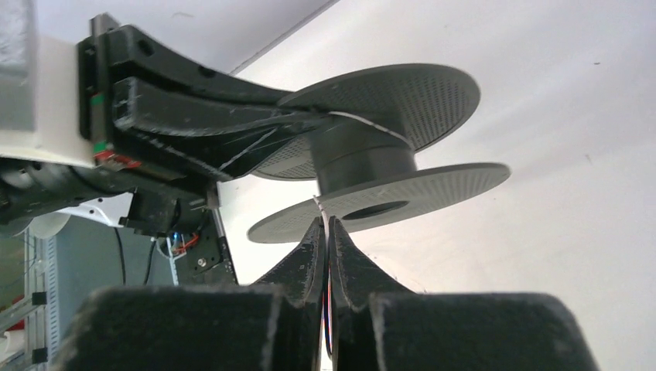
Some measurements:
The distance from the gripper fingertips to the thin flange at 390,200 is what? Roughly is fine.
8 centimetres
